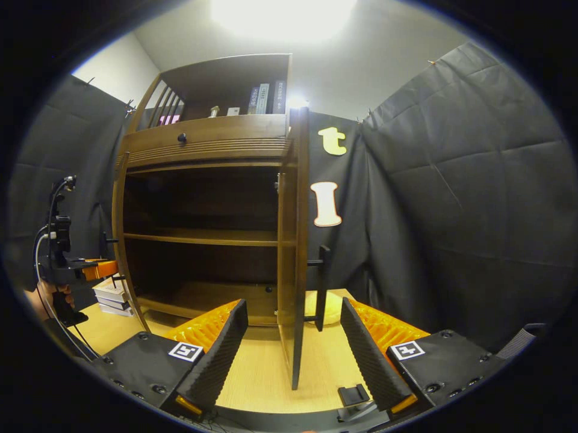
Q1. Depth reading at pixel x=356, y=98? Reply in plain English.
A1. The depth is 1.440 meters.

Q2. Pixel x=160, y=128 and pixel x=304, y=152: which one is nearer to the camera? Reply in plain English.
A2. Pixel x=304, y=152 is nearer.

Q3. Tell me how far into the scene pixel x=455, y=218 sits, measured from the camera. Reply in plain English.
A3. Close to 0.523 meters.

